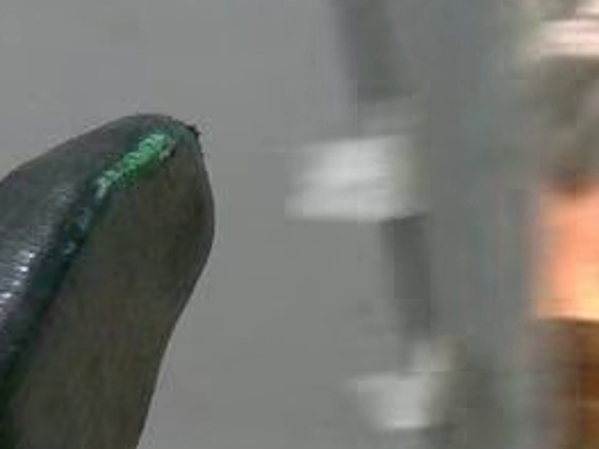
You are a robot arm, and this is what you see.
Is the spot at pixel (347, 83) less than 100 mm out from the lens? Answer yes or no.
no
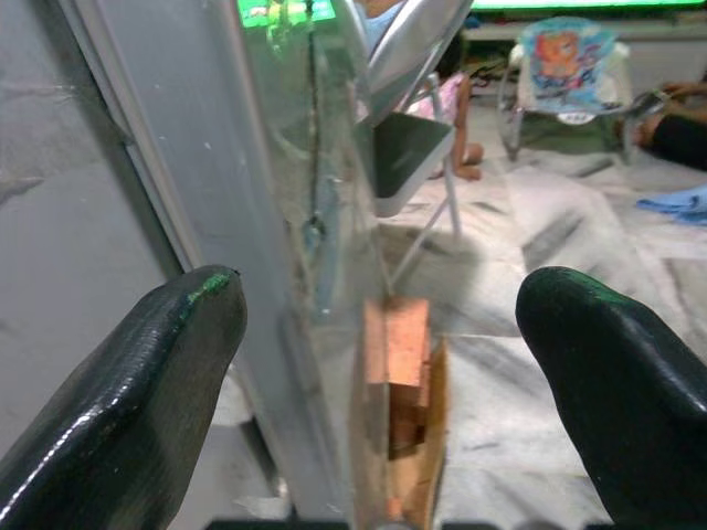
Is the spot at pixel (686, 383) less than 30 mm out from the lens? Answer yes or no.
no
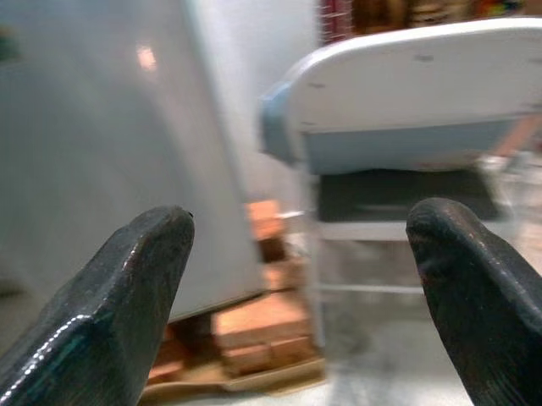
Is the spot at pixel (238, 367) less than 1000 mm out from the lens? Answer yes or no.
yes
